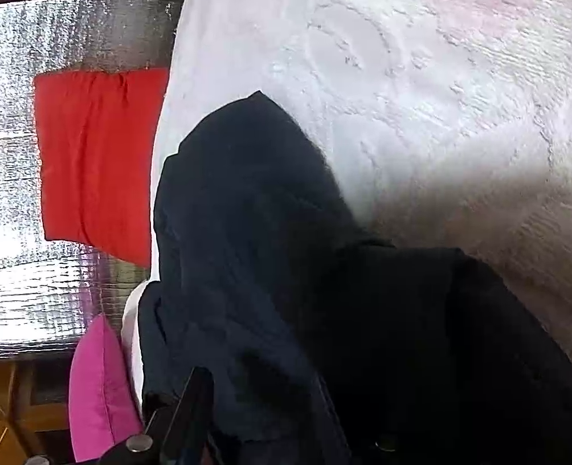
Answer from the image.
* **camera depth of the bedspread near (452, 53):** 0.086 m
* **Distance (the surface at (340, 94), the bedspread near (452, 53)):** 0.057 m
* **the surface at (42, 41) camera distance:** 0.547 m
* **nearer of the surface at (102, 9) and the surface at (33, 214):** The surface at (102, 9)
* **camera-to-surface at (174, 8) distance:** 0.662 m
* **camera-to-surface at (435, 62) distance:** 0.093 m
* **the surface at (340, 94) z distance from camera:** 0.136 m
